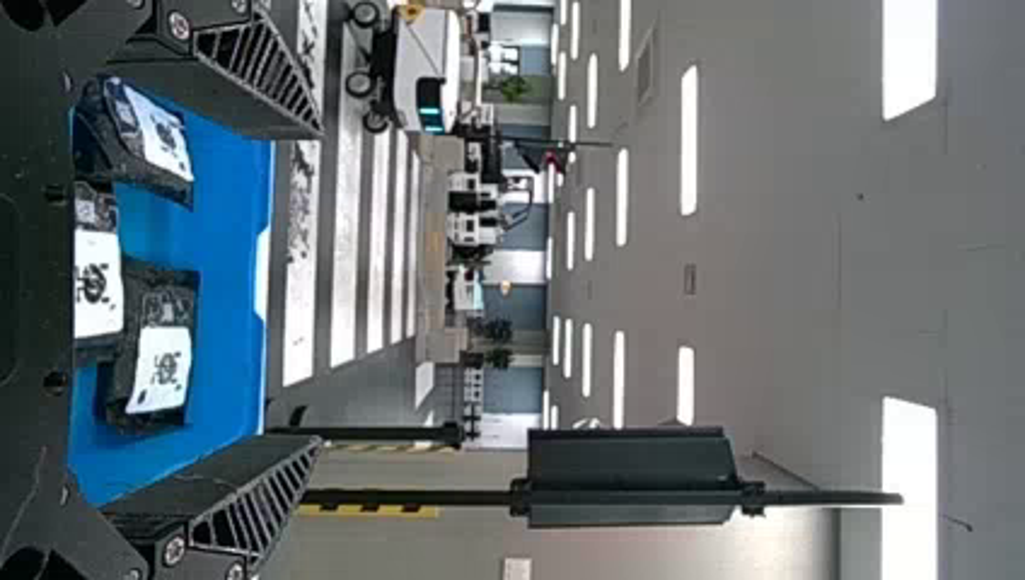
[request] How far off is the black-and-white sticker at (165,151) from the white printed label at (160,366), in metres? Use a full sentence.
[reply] The straight-line distance between the white printed label at (160,366) and the black-and-white sticker at (165,151) is 0.166m.
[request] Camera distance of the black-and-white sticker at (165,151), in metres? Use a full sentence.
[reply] The distance between the lens and the black-and-white sticker at (165,151) is 0.387m.
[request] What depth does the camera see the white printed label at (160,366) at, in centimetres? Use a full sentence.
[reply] The camera sees the white printed label at (160,366) at a depth of 40.8cm.
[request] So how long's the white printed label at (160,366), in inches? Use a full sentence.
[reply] The physical length of the white printed label at (160,366) comes to roughly 2.5in.
